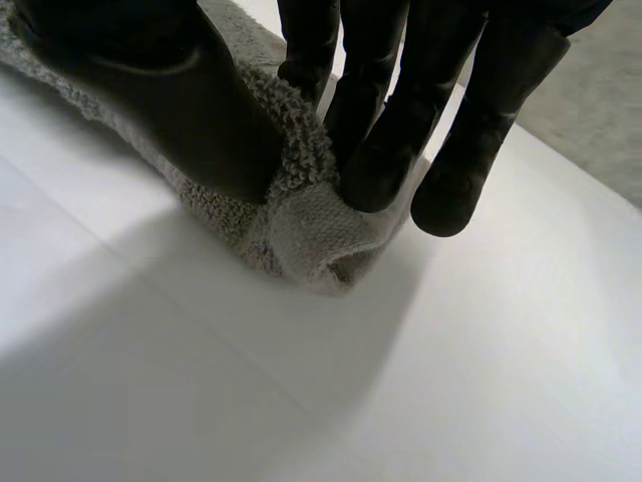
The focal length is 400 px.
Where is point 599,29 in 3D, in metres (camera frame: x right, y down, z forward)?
(0.329, -0.243, 0.457)

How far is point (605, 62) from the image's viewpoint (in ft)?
1.53

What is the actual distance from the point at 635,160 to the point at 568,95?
0.386ft

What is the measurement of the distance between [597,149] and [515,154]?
14.4 cm

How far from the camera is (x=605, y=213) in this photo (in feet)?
1.49

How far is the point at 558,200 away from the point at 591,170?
0.15 meters

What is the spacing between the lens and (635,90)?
467 millimetres

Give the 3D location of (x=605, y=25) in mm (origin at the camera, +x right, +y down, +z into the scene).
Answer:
(333, -245, 454)

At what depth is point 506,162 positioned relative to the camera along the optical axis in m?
0.43

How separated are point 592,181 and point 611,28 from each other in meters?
0.18

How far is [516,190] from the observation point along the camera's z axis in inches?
15.59

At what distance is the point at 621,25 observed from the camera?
448 mm

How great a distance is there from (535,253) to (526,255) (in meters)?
0.01

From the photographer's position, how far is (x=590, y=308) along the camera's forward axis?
31.1cm

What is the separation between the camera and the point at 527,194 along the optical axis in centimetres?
40.1

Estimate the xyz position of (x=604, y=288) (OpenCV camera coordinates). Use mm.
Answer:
(247, 44, 337)

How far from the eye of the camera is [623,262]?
0.39 metres

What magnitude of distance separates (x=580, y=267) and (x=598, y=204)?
6.64 inches
